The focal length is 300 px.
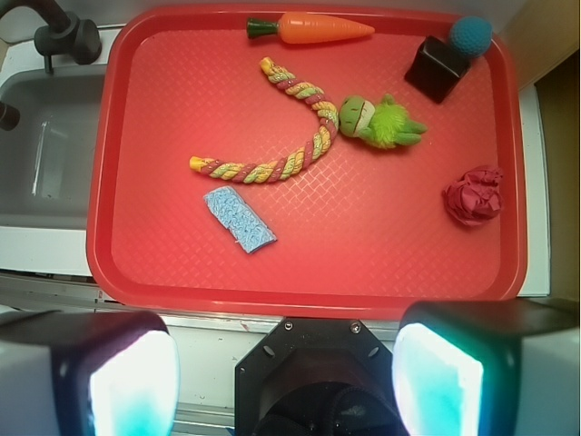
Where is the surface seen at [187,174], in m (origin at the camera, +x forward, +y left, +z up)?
(0.296, 0.088, 0.047)

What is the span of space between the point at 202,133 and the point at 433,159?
231 mm

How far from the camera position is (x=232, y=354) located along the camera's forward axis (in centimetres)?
28.0

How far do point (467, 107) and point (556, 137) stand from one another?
0.316 ft

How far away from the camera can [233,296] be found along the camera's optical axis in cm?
27.9

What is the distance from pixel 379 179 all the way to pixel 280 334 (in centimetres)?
17.4

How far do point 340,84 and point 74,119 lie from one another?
28.7 centimetres

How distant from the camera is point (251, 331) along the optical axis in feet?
0.925

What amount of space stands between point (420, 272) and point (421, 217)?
2.05 inches

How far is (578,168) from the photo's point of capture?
0.810 feet

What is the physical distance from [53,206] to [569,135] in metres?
0.525

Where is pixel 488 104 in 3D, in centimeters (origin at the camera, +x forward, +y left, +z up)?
(29.4, -22.1, 12.2)

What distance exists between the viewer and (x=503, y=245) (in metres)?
0.278

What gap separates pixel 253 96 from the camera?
30.2cm

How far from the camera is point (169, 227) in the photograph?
11.49 inches

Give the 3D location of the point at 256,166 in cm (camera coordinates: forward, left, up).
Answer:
(28.5, 1.9, 5.3)

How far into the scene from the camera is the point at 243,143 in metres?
0.297

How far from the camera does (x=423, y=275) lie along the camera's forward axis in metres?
0.280
